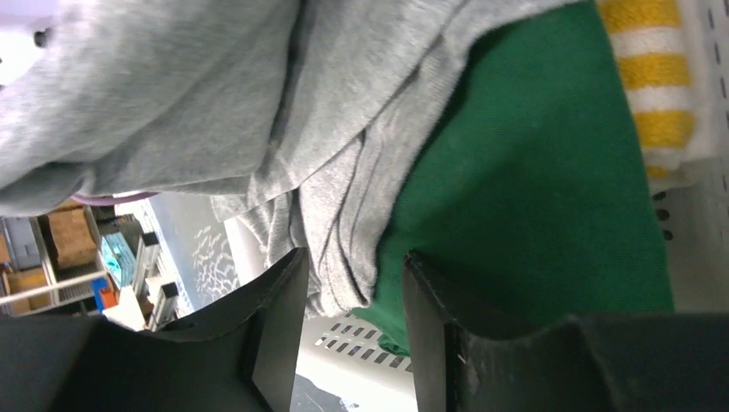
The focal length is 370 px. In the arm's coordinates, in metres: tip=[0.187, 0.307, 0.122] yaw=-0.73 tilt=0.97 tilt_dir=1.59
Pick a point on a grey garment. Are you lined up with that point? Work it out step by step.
Grey garment: pixel (347, 192)
Spot straight below the gripper: (368, 250)
Error right in the image ≈ -0.014 m
Error up in the image ≈ 0.022 m
Image right, in the arm's axes = (cos(yaw), sin(yaw)) = (cos(-0.73), sin(-0.73)) = (0.745, -0.667)
Image up, in the arm's axes = (-sin(yaw), cos(yaw)) = (0.667, 0.745)
Move = error right × image right + error up × image up = -0.014 × (0.745, -0.667) + 0.022 × (0.667, 0.745) = (0.004, 0.026) m
Goal = tip + move = (0.187, 0.307) + (0.004, 0.026) = (0.191, 0.333) m
Distance to move = √(0.004² + 0.026²) = 0.026 m
Lined up (within 0.02 m)? 0.026 ≥ 0.02, so no
